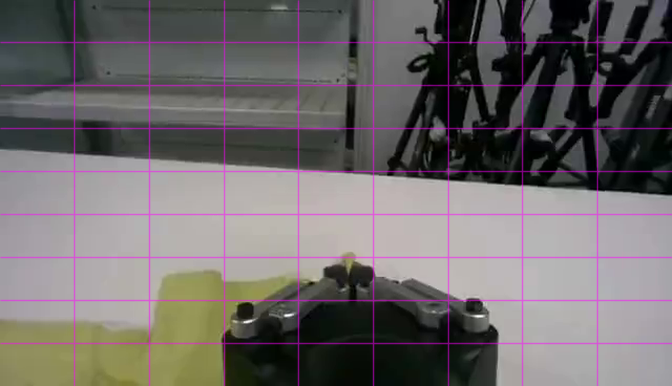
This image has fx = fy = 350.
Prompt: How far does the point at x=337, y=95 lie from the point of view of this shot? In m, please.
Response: The camera is 1.002 m from the point at x=337, y=95.

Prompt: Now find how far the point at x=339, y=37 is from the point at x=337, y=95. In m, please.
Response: 0.212 m

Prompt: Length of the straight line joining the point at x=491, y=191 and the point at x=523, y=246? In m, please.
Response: The distance is about 0.092 m.

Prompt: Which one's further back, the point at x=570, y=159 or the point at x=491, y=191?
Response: I think the point at x=570, y=159.

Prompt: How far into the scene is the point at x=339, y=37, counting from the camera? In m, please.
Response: Roughly 1.071 m.

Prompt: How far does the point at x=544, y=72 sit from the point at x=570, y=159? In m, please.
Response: 0.449 m

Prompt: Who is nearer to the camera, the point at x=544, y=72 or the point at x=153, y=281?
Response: Should be the point at x=153, y=281.

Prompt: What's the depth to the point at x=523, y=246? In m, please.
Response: It's 0.260 m away.

